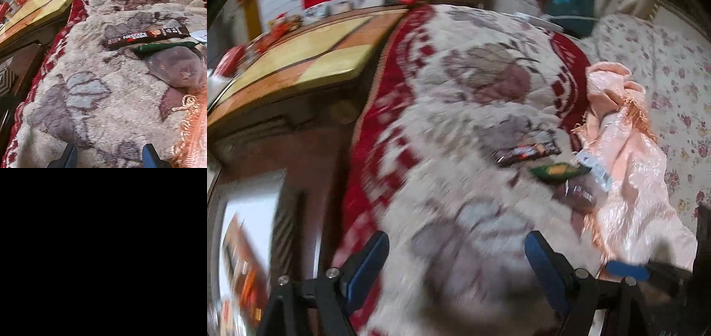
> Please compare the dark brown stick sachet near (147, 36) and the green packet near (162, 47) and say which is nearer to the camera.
The green packet
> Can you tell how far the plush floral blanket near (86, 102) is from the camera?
21.2 cm
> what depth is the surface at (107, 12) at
36.8 cm
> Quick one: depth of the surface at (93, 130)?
16.5 cm
